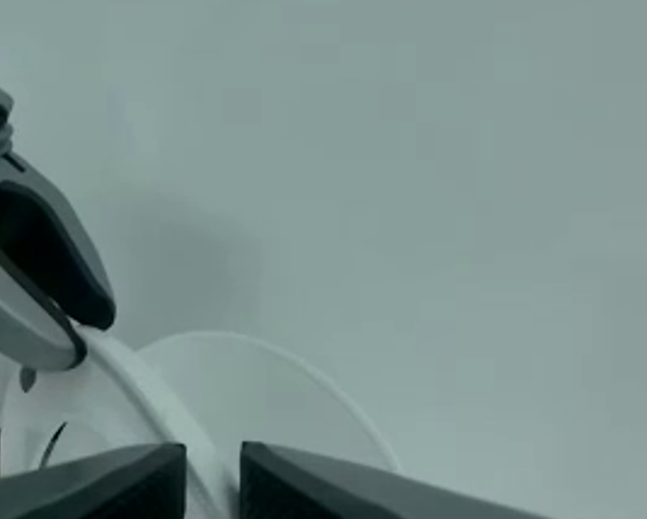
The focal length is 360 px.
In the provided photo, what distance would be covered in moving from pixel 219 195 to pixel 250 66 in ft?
0.822

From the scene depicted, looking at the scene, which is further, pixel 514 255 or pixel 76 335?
pixel 514 255

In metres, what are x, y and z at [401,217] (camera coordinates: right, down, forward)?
(0.101, -0.054, 0.486)

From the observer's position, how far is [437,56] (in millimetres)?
468

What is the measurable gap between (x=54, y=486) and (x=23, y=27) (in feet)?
2.460

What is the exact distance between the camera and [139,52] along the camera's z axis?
0.644 meters

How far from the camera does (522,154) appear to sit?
16.46 inches

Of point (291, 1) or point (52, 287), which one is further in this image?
point (291, 1)

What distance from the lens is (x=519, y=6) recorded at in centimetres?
41.4

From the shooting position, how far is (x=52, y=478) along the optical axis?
0.202ft

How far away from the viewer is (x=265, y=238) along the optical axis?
23.33 inches

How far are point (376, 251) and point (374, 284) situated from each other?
4.5cm

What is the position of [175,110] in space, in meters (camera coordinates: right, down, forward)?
(-0.314, -0.338, 0.736)

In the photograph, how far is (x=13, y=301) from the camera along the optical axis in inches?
4.25

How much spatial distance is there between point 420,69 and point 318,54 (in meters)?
0.175

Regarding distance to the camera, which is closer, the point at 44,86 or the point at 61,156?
the point at 44,86

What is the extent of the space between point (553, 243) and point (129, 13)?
2.659ft

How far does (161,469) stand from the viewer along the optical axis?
87 millimetres

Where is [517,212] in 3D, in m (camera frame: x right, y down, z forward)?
(0.223, -0.053, 0.418)

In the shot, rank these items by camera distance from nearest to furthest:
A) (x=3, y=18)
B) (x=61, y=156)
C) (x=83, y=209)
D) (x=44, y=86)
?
(x=3, y=18) < (x=44, y=86) < (x=61, y=156) < (x=83, y=209)

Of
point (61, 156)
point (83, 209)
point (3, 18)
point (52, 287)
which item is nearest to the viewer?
point (52, 287)

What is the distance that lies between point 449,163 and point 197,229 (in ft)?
1.494

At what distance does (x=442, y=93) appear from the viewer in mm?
465
